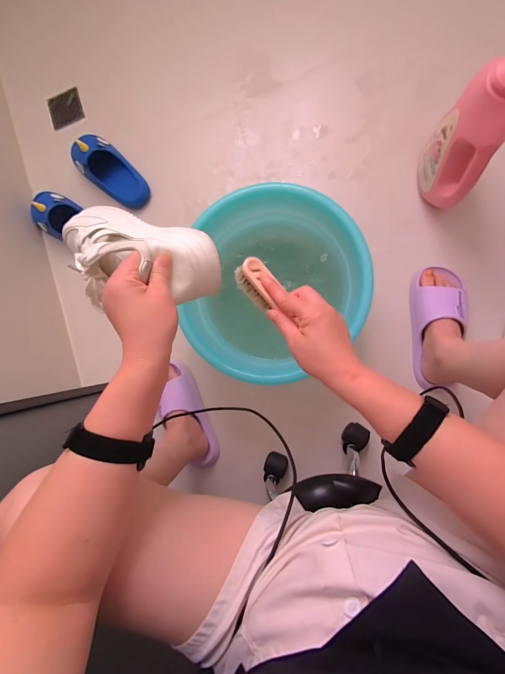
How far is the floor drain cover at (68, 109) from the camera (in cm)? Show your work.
Edge pixels: (50, 115), (81, 102)
True size ≈ 9.0 cm
Size in the image = √((81 - 50)² + (115 - 102)²) = 34 px
Focal length ≈ 310 px
Depth = focal length × true size / size in the image = 310 × 9.0 / 34 = 82.1 cm
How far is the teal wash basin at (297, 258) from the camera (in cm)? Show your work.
Edge pixels: (276, 183), (276, 385)
True size ≈ 41.1 cm
Size in the image = 385 - 183 = 202 px
Depth = focal length × true size / size in the image = 310 × 41.1 / 202 = 63.1 cm
